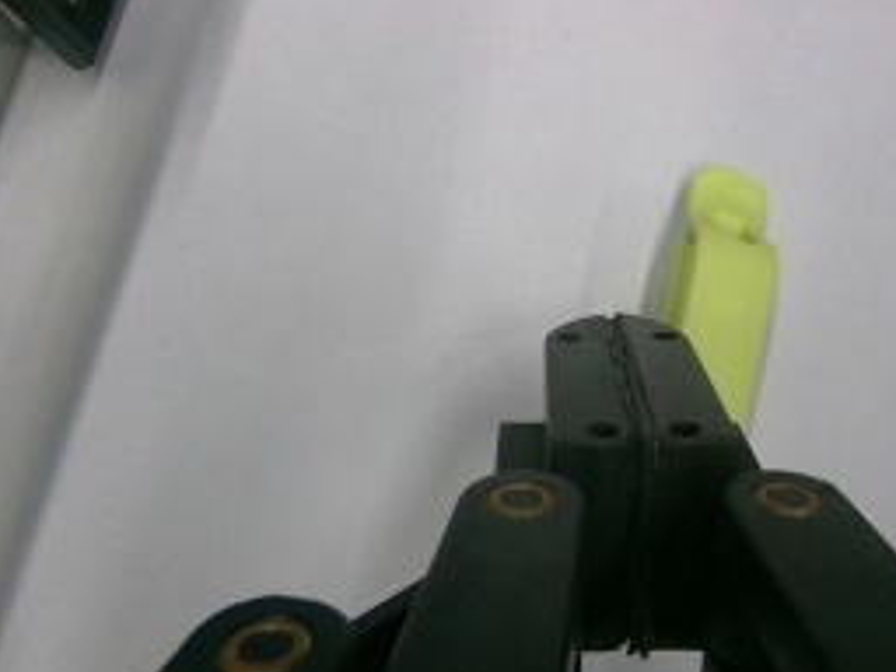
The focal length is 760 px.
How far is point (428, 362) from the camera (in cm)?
11.4
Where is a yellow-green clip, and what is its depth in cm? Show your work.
Location: (722, 278)
Endpoints: (669, 284), (771, 304)
Apparent span = sqrt((771 - 669)^2 + (304 - 284)^2) = 104 px
True span: about 1.6 cm
Depth = focal length * true span / apparent span = 760 * 1.6 / 104 = 11.7 cm
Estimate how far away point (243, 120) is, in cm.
11.3
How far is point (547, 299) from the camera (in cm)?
11.8
